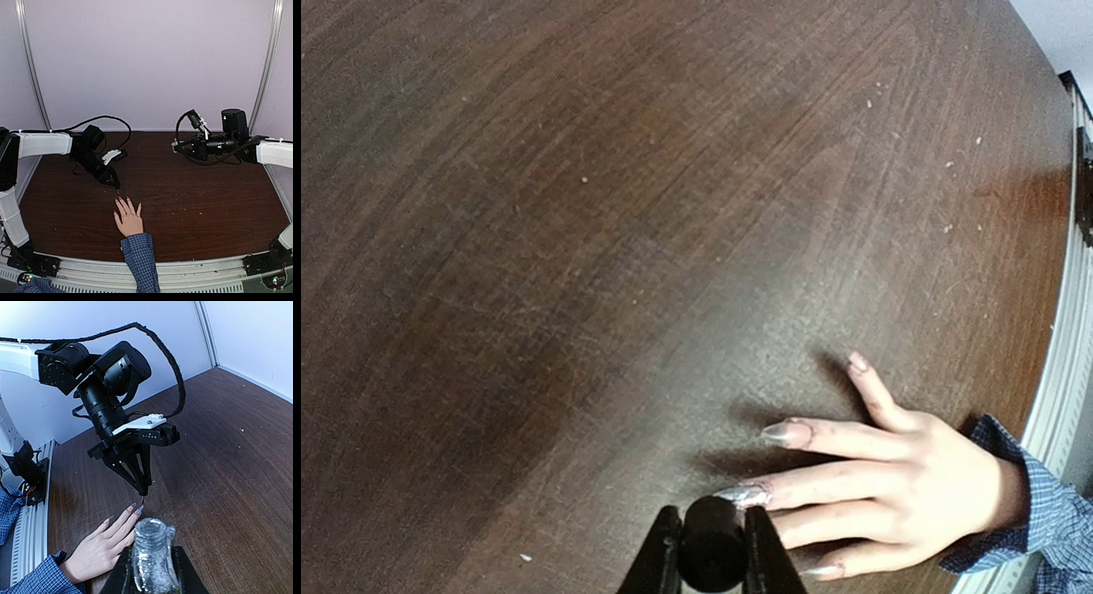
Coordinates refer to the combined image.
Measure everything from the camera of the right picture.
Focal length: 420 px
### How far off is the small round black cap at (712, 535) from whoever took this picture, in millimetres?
Its depth is about 75 millimetres.

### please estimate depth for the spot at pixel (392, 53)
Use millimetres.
It's about 118 millimetres away.

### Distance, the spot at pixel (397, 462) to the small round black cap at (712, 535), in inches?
Roughly 4.8 inches in a straight line.

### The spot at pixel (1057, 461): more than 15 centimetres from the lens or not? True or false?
true

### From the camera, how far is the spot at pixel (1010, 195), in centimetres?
27.2 centimetres from the camera.

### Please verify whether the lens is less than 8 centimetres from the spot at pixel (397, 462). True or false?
false

